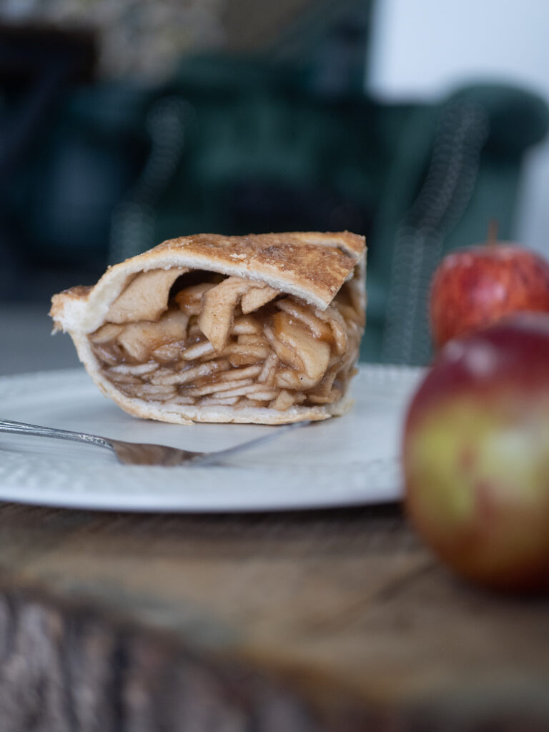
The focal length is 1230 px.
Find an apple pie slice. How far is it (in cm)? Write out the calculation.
Pixel: (224, 328)
Edges: (57, 328), (362, 317)
Size in pixels = √((362 - 57)² + (328 - 317)²) = 305 px
Actual size ≈ 11.5 cm
Depth = focal length × actual size / size in pixels = 1230 × 11.5 / 305 = 46.4 cm
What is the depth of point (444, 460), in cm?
27.2
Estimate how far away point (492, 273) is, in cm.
52.8
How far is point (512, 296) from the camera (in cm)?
52.2
